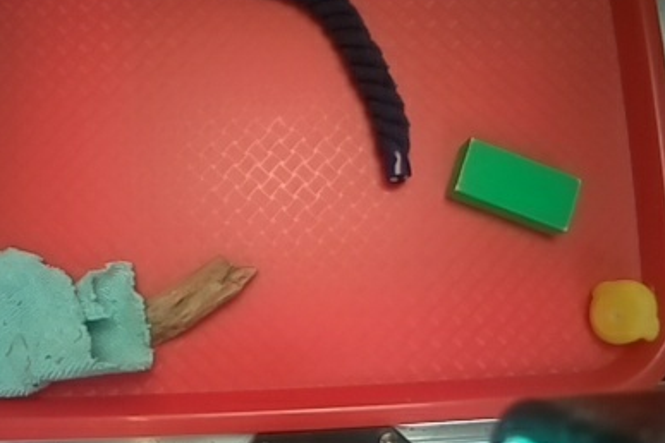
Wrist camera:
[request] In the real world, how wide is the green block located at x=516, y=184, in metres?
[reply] Approximately 0.04 m.
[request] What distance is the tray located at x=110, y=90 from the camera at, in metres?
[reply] It's about 0.31 m away.
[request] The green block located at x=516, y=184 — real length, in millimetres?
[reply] Looks like 68 mm.
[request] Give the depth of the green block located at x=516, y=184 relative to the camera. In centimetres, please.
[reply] It's 30 cm away.
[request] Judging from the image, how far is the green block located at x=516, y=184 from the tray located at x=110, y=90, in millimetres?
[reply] The distance is about 226 mm.
